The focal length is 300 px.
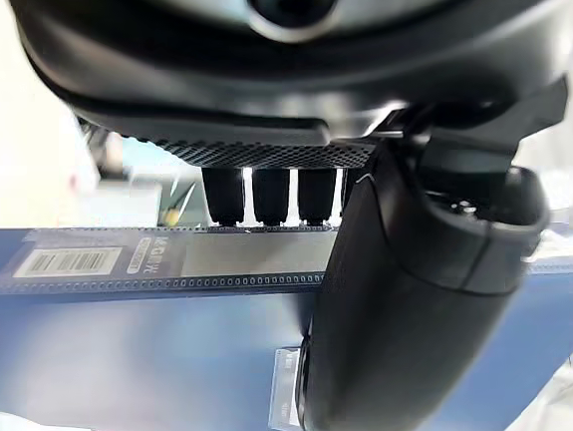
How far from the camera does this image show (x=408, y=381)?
6.7cm

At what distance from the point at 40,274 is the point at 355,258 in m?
0.110

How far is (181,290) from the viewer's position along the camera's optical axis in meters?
0.099

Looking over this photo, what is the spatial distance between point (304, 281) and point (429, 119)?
0.063 metres

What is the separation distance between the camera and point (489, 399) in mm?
134

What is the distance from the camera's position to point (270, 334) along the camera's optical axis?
0.105 m

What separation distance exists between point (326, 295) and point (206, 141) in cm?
4.7

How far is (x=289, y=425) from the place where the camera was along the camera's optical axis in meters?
0.133

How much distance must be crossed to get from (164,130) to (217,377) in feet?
0.319

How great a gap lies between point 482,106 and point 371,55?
0.072 feet

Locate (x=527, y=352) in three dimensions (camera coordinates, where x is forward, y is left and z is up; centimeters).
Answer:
(11.7, -9.7, -5.5)

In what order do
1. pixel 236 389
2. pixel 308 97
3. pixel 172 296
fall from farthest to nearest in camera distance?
pixel 236 389
pixel 172 296
pixel 308 97

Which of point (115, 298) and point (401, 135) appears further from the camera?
point (115, 298)

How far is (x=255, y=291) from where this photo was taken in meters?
0.097

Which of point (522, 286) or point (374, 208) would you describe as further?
point (522, 286)

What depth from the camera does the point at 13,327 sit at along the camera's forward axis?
108 millimetres

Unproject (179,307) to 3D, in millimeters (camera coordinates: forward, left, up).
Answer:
(100, 35, -30)

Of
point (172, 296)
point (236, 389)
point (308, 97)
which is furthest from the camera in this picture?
point (236, 389)

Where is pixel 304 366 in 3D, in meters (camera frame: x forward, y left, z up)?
(0.103, -0.006, -0.052)

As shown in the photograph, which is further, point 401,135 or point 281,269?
point 281,269

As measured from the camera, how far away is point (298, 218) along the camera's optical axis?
141 millimetres

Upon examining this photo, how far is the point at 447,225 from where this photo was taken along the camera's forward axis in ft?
0.157

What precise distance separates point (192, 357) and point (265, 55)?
0.344 feet
